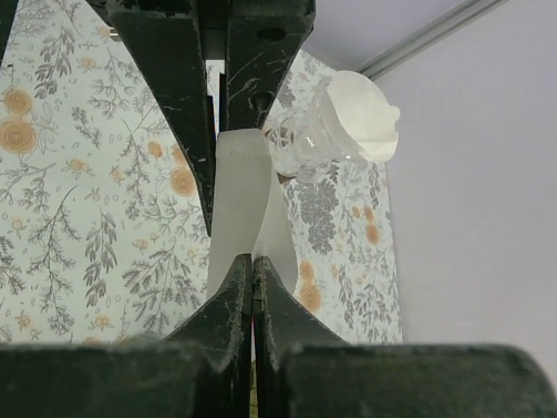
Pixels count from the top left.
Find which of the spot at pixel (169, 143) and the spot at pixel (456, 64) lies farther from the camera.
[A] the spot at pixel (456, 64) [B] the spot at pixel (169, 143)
[A] the spot at pixel (456, 64)

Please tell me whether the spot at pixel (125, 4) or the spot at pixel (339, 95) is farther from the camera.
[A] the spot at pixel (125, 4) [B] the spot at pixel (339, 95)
[B] the spot at pixel (339, 95)

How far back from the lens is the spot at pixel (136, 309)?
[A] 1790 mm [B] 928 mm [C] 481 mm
[C] 481 mm

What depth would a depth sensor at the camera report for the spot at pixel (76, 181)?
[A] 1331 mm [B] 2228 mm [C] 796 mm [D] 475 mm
[D] 475 mm

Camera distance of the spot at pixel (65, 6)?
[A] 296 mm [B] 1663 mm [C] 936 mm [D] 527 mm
[D] 527 mm

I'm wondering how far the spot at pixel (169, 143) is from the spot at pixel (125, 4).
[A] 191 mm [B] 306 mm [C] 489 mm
[C] 489 mm

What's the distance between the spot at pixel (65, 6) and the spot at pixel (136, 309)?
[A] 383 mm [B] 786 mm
[A] 383 mm

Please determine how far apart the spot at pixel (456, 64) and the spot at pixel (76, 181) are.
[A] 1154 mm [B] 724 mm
[B] 724 mm

